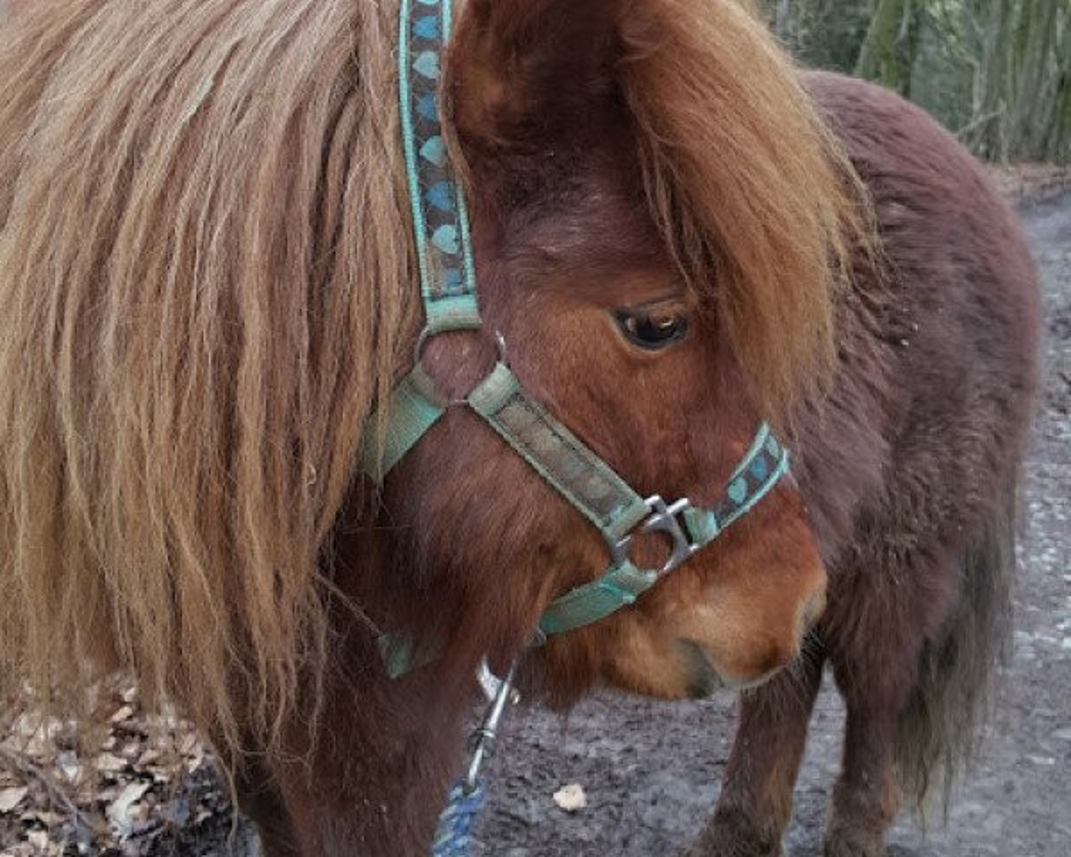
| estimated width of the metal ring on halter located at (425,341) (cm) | 4.6 |
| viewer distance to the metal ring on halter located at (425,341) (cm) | 89.0 |
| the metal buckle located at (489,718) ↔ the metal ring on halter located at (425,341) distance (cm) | 27.4 |
